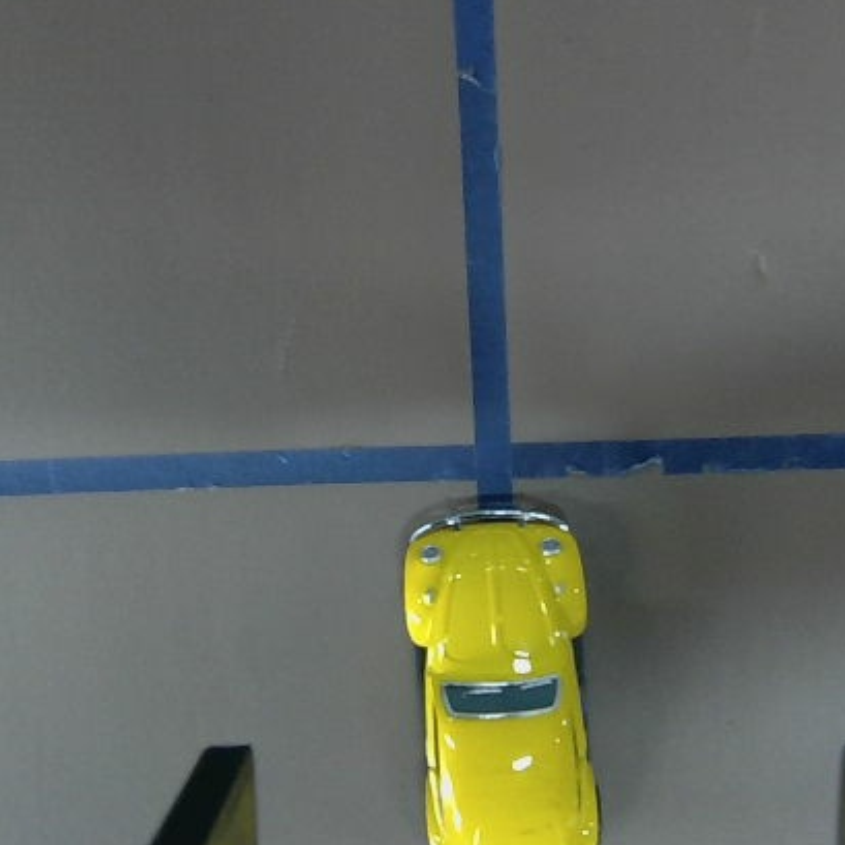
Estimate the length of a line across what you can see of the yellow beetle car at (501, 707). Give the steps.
True span: about 3.8 cm
Endpoints: (425, 713), (578, 703)
Apparent span = sqrt((578 - 425)^2 + (713 - 703)^2) = 153 px
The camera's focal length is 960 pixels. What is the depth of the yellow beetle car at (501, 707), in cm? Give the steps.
Depth = focal length * true span / apparent span = 960 * 3.8 / 153 = 23.8 cm
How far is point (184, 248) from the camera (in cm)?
25.0
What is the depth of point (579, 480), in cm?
26.0
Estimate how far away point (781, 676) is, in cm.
26.9
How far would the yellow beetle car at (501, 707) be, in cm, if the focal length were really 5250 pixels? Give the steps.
Depth = focal length * true span / apparent span = 5250 * 3.8 / 153 = 130.4 cm
